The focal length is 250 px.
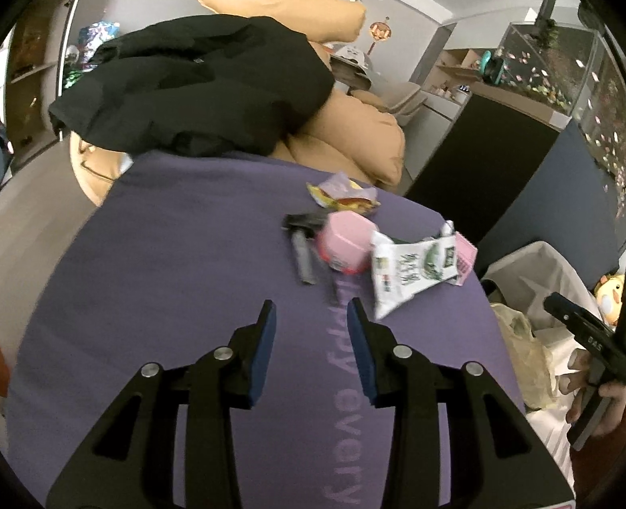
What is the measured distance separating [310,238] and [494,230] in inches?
17.39

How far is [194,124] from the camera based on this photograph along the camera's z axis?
26.8 centimetres

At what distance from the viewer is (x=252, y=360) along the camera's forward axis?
2.93 inches

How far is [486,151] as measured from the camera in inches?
19.41

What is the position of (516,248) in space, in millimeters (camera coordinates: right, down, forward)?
(496, -11, 449)

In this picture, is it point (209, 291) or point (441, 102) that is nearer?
point (209, 291)

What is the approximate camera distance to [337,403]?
0.154 metres

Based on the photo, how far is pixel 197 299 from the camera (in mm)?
173

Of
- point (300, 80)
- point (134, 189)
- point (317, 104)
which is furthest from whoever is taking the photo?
point (317, 104)

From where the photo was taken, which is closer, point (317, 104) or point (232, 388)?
point (232, 388)

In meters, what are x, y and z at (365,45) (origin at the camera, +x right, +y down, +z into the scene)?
(0.848, -3.281, 2.786)

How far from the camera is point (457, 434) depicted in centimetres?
4.9

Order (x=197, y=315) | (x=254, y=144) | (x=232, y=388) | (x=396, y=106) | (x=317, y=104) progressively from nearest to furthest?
1. (x=232, y=388)
2. (x=197, y=315)
3. (x=254, y=144)
4. (x=317, y=104)
5. (x=396, y=106)

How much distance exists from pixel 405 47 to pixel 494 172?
3993 millimetres

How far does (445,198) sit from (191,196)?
677 millimetres

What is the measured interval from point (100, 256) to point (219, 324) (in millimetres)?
127

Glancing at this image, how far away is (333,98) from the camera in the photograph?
1.786ft

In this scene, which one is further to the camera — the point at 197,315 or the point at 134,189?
the point at 134,189

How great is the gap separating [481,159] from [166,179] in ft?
2.299

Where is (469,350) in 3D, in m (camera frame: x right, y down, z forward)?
(0.183, 0.113, 0.229)

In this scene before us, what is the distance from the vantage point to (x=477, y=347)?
23.6cm

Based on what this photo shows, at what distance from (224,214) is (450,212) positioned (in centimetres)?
60.6

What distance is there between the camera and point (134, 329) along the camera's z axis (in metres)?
0.135
